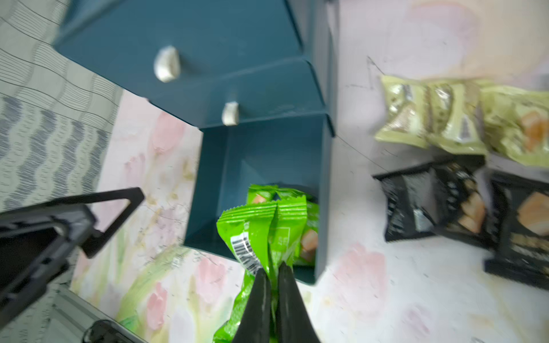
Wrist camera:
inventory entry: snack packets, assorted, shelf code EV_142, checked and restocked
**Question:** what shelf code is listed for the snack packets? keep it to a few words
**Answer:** EV_142

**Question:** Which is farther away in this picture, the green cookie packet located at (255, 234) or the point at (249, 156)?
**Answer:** The point at (249, 156).

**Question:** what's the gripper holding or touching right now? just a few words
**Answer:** a shiny green packet

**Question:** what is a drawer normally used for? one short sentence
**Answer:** it's used for storing things and keeping them tidy.

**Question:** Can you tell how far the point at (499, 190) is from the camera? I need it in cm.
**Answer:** 18.1 centimetres.

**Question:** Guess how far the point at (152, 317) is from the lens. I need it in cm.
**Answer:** 33.9 centimetres.

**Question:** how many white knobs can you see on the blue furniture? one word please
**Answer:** two

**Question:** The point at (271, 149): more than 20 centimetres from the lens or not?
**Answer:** Yes.

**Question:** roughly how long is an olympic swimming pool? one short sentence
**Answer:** an olympic swimming pool is 50 metres long.

